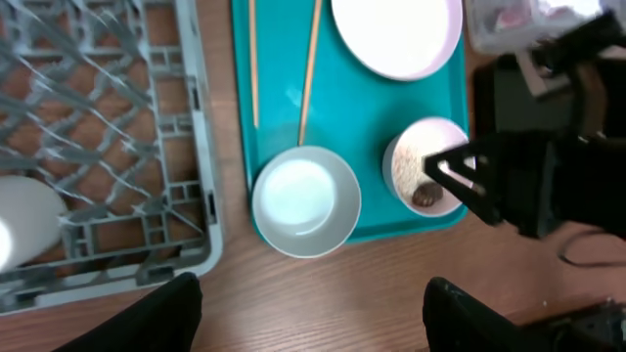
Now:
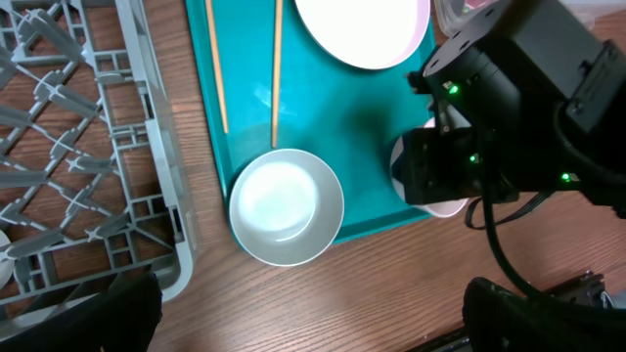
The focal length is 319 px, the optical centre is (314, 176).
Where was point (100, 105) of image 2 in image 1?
[149, 95]
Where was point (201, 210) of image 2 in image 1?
[228, 200]
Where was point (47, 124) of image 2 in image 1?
[102, 109]
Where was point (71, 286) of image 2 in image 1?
[111, 256]
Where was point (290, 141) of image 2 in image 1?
[315, 140]
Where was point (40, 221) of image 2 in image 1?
[89, 196]
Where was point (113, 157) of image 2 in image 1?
[156, 144]
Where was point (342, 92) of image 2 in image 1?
[370, 99]
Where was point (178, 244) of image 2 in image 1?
[211, 226]
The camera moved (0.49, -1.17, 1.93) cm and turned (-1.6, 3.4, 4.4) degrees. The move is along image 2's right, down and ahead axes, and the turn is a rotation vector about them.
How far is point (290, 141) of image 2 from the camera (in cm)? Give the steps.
Same point in image 1: (315, 140)
Lens distortion: small
Without the rotation = (315, 140) rotated by (1.6, -3.4, -4.4) degrees = (293, 132)
Parallax in y = 132 - 141 = -9 px, too small to triangulate
Depth by eye ≈ 37.1 cm
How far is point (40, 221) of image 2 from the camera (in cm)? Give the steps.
Same point in image 1: (89, 196)
Lens distortion: small
Without the rotation = (89, 196) rotated by (1.6, -3.4, -4.4) degrees = (62, 206)
Parallax in x = 62 - 40 = 22 px
Pixels from centre = 62 - 314 = -252 px
Depth = (focal length · move right - pixels from centre · move ahead) / parallax = (319 · 0.49 - (-252) · 1.93) / 22 = (156.31 - (-486.36)) / 22 = 642.67 / 22 = 29.2 cm
